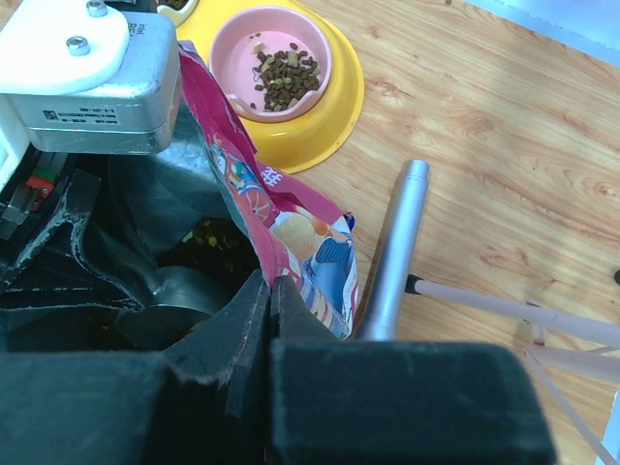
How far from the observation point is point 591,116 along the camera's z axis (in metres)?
0.50

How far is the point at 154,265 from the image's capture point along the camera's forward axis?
9.88 inches

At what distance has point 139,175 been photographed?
236mm

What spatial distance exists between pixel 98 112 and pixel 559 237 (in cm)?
49.2

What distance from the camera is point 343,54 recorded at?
0.45 metres

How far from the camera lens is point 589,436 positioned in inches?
14.28

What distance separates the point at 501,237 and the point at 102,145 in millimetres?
440

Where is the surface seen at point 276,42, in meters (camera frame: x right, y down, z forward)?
(-0.038, -0.211, 0.457)

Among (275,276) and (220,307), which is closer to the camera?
(275,276)

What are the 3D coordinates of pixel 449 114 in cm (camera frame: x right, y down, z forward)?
(16.0, -13.6, 48.6)

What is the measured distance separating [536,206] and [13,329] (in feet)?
1.62

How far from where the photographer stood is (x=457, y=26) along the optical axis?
50.5 centimetres

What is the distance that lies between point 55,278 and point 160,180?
0.08 meters

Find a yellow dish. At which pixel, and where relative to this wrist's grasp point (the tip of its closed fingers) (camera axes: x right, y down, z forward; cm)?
(338, 108), offset (4.4, -15.1, 30.0)

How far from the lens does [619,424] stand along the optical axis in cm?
45.1

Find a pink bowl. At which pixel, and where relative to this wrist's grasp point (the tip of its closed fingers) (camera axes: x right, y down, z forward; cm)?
[270, 63], offset (-3.0, -20.1, 30.1)

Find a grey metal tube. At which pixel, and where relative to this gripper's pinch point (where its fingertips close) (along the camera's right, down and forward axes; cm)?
(391,247), offset (9.6, -0.2, 28.0)

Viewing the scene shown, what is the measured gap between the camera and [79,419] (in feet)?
0.10

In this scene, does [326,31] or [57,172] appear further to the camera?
[326,31]
